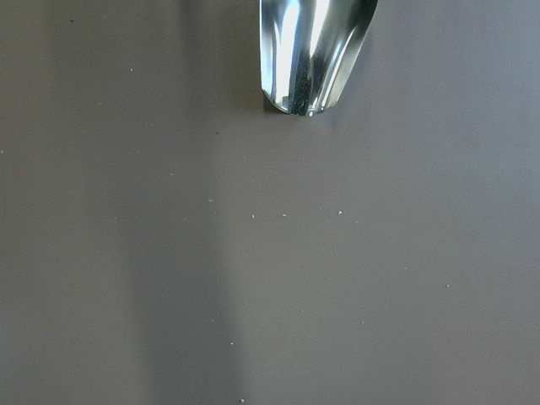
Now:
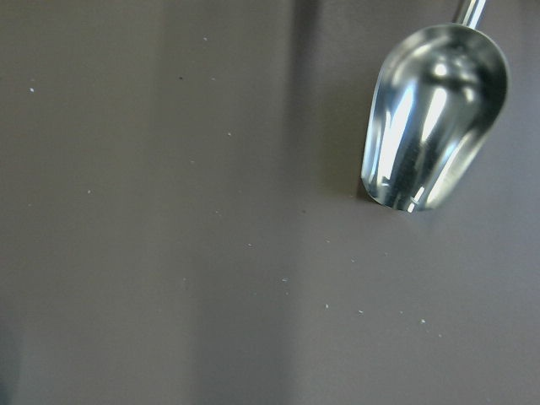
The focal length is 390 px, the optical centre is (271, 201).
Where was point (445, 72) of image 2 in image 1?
out of view
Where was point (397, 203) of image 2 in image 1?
[301, 109]
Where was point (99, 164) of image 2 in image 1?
[7, 120]
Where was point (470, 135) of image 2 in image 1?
[354, 32]
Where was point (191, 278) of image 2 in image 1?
[123, 214]
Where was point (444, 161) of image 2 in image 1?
[334, 61]
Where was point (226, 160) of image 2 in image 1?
[133, 96]
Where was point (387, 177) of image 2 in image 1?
[287, 87]
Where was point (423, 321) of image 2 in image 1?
[340, 212]
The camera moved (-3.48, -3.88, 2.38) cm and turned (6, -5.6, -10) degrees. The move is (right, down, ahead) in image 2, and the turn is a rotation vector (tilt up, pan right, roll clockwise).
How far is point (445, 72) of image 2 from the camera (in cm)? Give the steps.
In image 1: out of view, so can't triangulate
Estimated depth ~ 30.9 cm
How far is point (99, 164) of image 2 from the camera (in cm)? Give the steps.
In image 1: (7, 120)
Lens distortion: small
Without the rotation = (7, 120) rotated by (-6, 5.6, 10) degrees = (77, 127)
Disparity in y = 127 - 164 = -37 px
Pixels from centre = 127 - 201 = -74 px
Depth = (focal length * move down - pixels from centre * move ahead) / disparity = (390 * (-3.88) - (-74) * 2.38) / (-37) = (-1513.2 - (-176.12)) / (-37) = -1337.08 / (-37) = 36.1 cm
